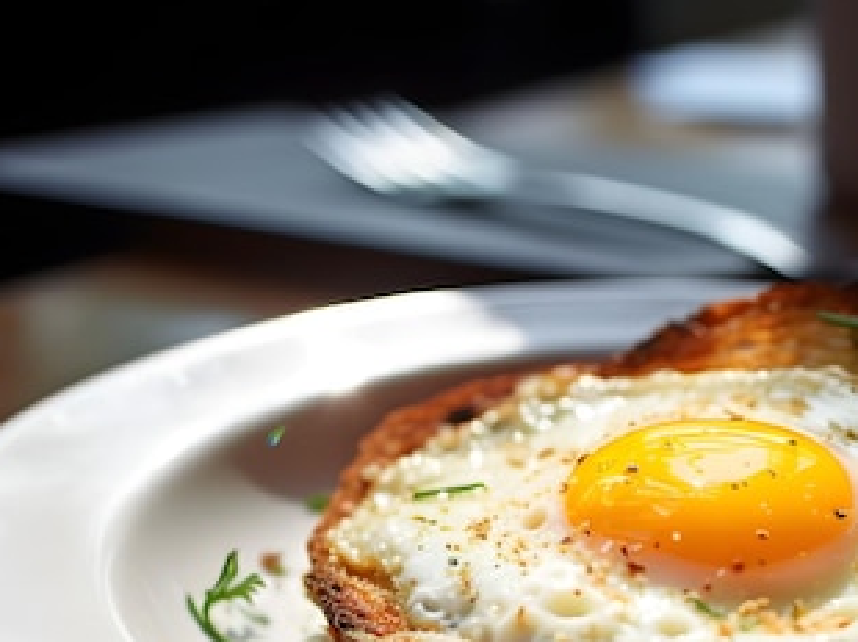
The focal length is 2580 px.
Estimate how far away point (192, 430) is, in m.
0.456
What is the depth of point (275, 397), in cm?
47.8
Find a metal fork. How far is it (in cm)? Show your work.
Pixel: (494, 175)
Endpoints: (311, 125), (809, 258)
Size in pixels = sqrt((809 - 311)^2 + (258 - 125)^2) = 515 px
Actual size: about 13.5 cm
Depth = focal length * actual size / size in pixels = 2580 * 13.5 / 515 = 67.6 cm
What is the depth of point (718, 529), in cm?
39.7
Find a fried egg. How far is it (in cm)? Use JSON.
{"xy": [679, 552], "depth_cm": 39.6}
